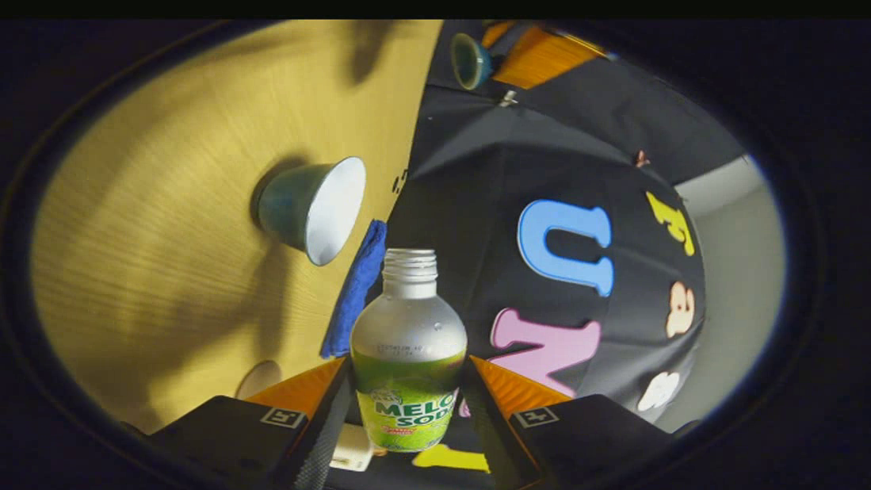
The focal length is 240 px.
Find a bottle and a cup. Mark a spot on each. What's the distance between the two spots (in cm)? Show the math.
Bottle: at (407, 338), depth ~ 10.9 cm
Cup: at (312, 196), depth ~ 11.6 cm
Offset in the image plane ~ 9.8 cm
Depth offset = 11.6 - 10.9 = 0.7 cm
Straight-line distance = sqrt(offset in the image plane**2 + depth offset**2) = sqrt(9.8**2 + 0.7**2) = 9.8 cm
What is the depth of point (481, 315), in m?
0.510
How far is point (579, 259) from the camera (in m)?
0.491
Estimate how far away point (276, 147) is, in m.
0.111
